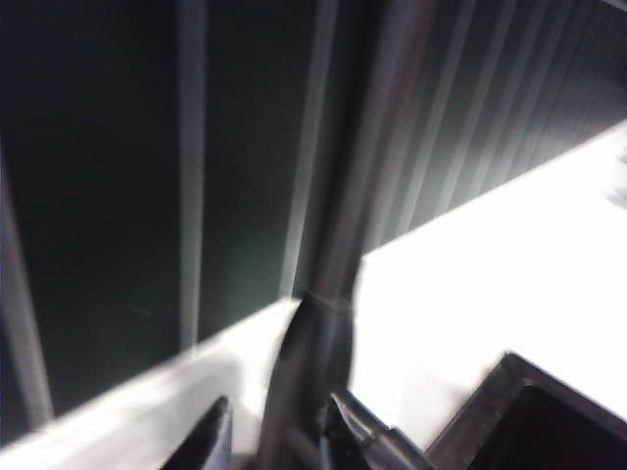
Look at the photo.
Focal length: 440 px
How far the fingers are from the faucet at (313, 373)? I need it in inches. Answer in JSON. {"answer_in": 3.6}
